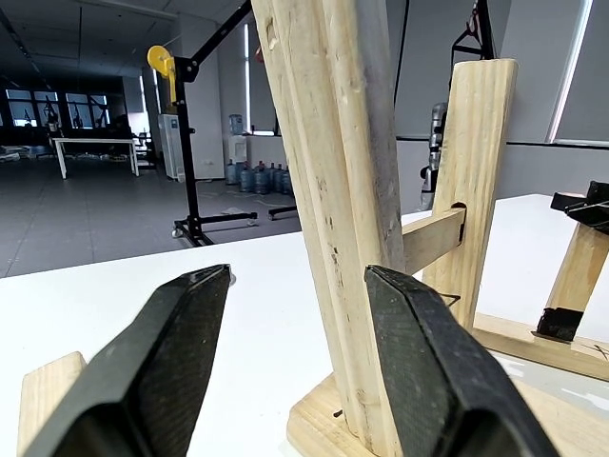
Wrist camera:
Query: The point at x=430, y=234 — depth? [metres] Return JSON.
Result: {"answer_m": 0.162}
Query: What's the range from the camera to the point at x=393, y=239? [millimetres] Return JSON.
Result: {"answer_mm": 103}
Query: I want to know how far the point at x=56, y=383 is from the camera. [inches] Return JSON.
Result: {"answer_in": 7.7}
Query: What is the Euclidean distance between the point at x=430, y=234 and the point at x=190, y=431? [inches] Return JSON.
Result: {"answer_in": 5.7}
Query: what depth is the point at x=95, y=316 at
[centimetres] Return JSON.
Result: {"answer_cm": 30.3}
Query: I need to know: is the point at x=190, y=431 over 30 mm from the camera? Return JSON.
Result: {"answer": true}
